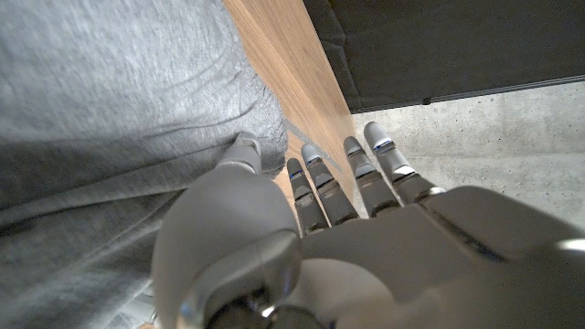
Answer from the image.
Q1. From the camera's point of view, is the spot at column 335, row 85 more than 30cm away?
A1. Yep.

Q2. From the camera's point of view, is the grey cloth at column 100, row 119 more than 4cm away?
A2. Yep.

Q3. From the camera's point of view, is the spot at column 299, row 155 more than 20cm away?
A3. Yep.

Q4. From the camera's point of view, is the spot at column 351, row 78 more than 30cm away?
A4. Yep.

Q5. From the camera's point of view, is the spot at column 452, row 122 more than 130cm away?
A5. Nope.

Q6. From the camera's point of view, is the spot at column 424, row 139 more than 37cm away?
A6. Yep.

Q7. How much distance lies between the grey cloth at column 100, row 119 and the spot at column 298, row 81, point to point? [cm]
A7. 37.6

Q8. how far away is the spot at column 325, row 163 from the camera in this shot
[cm]
A8. 57.5

